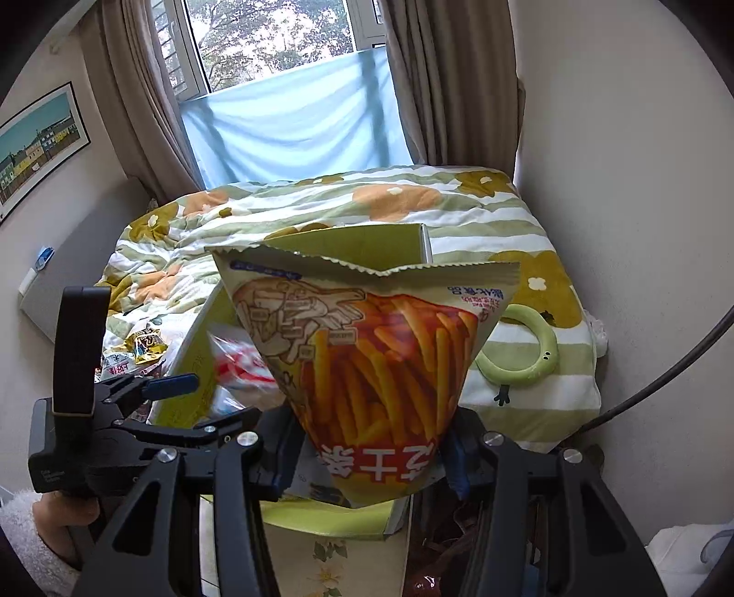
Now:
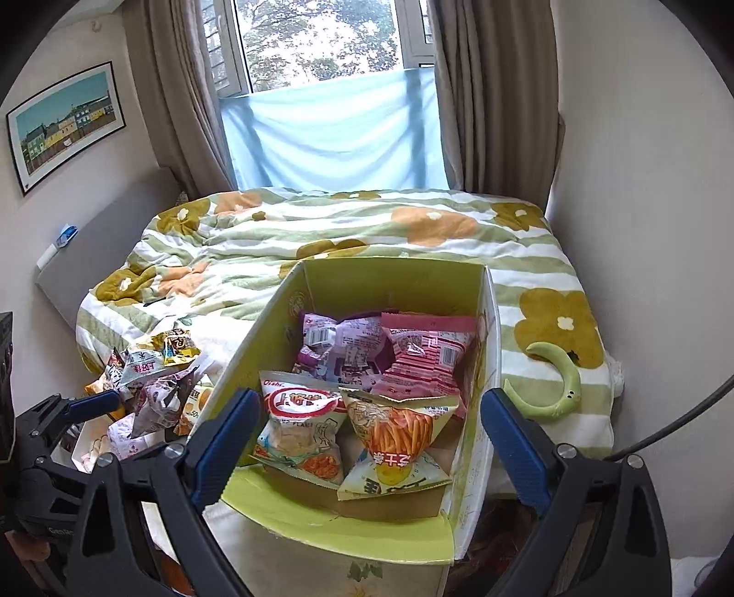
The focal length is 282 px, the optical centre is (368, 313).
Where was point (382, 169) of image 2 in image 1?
[345, 152]
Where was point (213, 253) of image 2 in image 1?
[184, 255]
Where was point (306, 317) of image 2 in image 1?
hidden
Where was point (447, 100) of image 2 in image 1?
[402, 77]
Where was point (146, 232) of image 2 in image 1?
[119, 243]
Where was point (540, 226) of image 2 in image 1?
[506, 191]
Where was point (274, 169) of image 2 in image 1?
[238, 165]
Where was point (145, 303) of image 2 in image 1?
[124, 312]
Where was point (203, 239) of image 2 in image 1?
[175, 242]
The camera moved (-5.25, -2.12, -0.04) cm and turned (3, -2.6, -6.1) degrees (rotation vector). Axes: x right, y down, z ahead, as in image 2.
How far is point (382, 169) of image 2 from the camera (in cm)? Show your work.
Same point in image 1: (345, 152)
Lens distortion: too large to triangulate
Depth by eye ≈ 138.7 cm
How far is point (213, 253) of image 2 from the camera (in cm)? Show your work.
Same point in image 1: (184, 255)
Lens distortion: too large to triangulate
Depth by eye ≈ 106.4 cm
